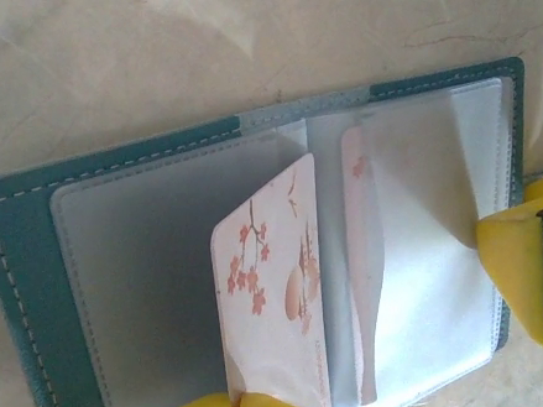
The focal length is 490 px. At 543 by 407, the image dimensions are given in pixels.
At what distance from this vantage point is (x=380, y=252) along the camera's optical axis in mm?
138

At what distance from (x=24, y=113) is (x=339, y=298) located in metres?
0.09

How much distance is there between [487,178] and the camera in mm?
155

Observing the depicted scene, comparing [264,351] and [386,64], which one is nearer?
[264,351]

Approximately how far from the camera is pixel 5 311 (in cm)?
9.7

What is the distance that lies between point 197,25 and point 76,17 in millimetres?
26

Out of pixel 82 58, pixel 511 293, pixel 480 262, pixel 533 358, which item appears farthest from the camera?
pixel 533 358

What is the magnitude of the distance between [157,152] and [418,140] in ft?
0.24

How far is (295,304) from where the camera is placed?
12.0cm

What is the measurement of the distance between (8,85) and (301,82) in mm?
67

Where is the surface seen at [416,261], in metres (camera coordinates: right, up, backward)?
(0.042, -0.017, -0.145)

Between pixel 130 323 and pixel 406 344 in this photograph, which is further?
pixel 406 344

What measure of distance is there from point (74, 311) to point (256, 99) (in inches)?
2.58

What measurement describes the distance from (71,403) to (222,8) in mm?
98

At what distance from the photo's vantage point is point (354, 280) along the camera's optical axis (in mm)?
137

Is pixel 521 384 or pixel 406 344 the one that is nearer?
pixel 406 344

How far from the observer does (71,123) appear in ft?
0.33

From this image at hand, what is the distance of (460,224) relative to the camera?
0.497ft

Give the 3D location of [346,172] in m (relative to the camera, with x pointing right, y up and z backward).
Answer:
(0.019, 0.008, -0.128)

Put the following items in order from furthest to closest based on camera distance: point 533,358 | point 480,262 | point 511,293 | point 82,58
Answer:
point 533,358, point 480,262, point 511,293, point 82,58

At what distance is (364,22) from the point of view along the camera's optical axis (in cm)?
13.0

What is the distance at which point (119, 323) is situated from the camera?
0.11 metres

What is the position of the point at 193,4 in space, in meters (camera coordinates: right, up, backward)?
(-0.017, 0.043, -0.107)
